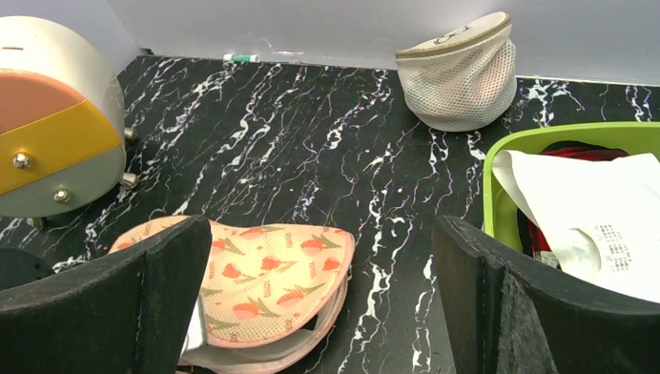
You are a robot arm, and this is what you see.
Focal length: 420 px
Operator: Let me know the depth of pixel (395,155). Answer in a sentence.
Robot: From the viewpoint of this photo, pixel (395,155) is 0.596 m away.
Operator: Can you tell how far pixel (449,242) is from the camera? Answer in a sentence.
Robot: The camera sees pixel (449,242) at a depth of 0.128 m.
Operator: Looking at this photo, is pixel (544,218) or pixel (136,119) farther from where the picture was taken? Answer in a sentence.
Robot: When pixel (544,218) and pixel (136,119) are compared by camera distance, the farther is pixel (136,119).
